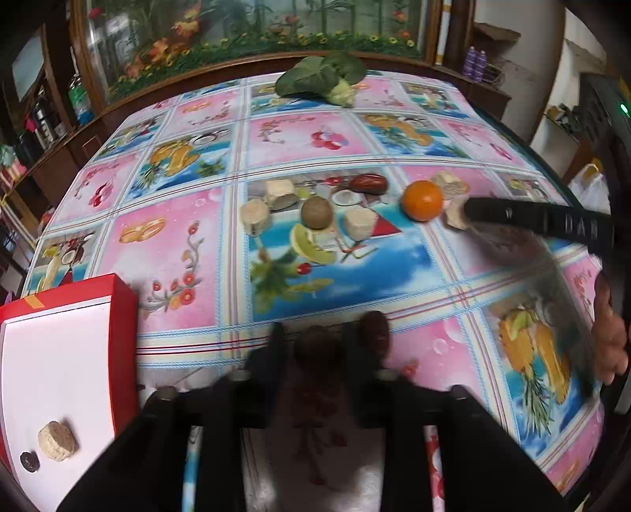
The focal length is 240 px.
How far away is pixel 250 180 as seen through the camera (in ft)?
0.66

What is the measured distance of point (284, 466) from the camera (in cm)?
9.0

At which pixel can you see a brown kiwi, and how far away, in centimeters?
(320, 349), 11.4 centimeters

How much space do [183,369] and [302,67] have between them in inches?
16.09

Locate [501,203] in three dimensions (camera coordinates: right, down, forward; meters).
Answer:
(0.121, -0.041, 0.118)

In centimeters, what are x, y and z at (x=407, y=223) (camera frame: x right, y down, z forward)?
(7.1, -3.2, 17.4)

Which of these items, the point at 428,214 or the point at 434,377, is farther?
the point at 428,214

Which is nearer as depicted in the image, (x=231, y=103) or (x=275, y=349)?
(x=275, y=349)

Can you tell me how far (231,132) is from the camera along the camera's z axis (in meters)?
0.26

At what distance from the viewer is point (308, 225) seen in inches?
6.47

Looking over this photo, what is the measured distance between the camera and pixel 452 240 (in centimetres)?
16.6

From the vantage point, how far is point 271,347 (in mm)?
101

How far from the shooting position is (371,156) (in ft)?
0.73

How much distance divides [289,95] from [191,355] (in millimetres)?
402

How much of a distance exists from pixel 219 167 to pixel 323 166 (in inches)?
4.06

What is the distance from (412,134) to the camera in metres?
0.26

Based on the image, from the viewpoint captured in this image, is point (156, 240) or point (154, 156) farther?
point (154, 156)

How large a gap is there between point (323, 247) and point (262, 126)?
0.21m

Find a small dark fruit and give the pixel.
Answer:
(30,461)
